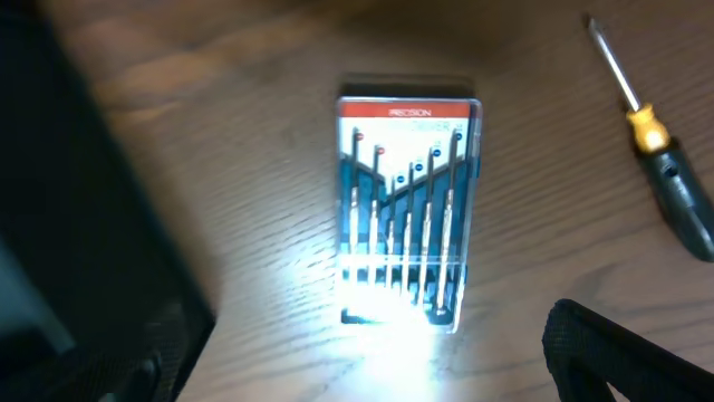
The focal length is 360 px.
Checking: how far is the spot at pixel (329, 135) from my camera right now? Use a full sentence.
The estimated depth of the spot at pixel (329, 135) from the camera is 191 mm.
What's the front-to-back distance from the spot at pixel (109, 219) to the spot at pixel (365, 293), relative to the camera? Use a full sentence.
Depth-wise, the spot at pixel (365, 293) exceeds the spot at pixel (109, 219) by 41 mm.
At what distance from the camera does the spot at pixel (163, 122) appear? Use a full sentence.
Relative to the camera, the spot at pixel (163, 122) sits at a depth of 188 mm.
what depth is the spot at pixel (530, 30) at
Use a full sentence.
Looking through the camera, the spot at pixel (530, 30) is about 178 mm away.
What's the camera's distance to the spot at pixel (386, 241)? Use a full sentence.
From the lens, the spot at pixel (386, 241) is about 207 mm away.
